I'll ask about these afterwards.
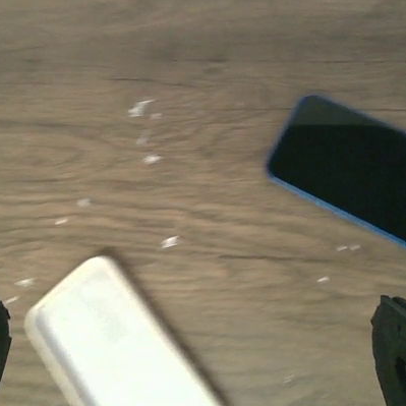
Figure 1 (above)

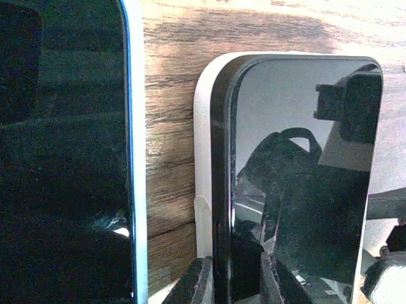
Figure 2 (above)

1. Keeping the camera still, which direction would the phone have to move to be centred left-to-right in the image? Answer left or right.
left
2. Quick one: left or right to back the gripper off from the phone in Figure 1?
left
